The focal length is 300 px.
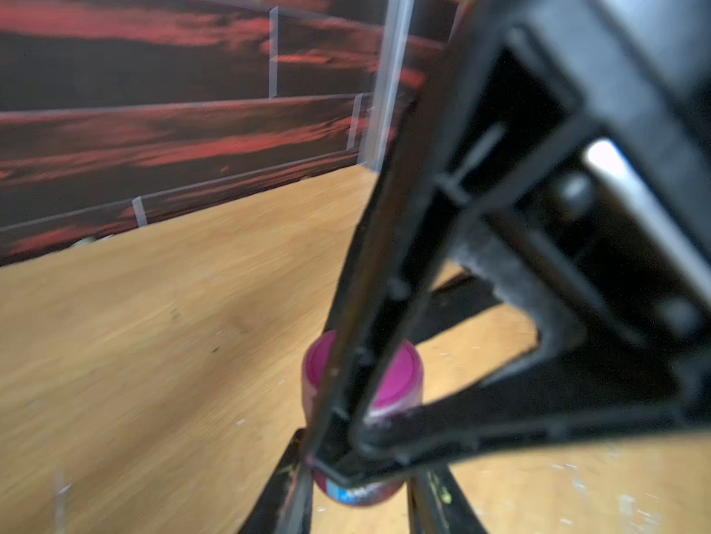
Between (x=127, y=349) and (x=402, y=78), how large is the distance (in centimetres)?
65.8

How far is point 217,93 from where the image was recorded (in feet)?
1.37

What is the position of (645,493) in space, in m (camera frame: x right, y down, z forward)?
(0.259, 0.189, 0.263)

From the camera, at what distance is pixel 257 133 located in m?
0.50

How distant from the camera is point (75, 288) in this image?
12.78 inches

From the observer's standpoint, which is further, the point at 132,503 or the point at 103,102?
the point at 103,102

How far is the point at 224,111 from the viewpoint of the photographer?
437 mm

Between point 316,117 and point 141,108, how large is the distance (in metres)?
0.30

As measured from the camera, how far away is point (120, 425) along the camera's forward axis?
234mm

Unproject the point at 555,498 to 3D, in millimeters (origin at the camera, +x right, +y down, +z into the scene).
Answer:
(167, 182, 248)

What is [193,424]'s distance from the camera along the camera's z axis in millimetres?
244

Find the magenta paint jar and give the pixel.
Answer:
(357, 494)

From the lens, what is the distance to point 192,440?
9.24 inches

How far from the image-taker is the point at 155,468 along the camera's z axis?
0.713 ft

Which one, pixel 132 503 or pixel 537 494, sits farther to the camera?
pixel 537 494

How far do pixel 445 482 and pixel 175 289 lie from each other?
14.29 inches

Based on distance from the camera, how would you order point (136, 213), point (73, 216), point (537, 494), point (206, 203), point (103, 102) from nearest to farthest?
point (537, 494)
point (103, 102)
point (73, 216)
point (136, 213)
point (206, 203)

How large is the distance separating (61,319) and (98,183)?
0.539 feet
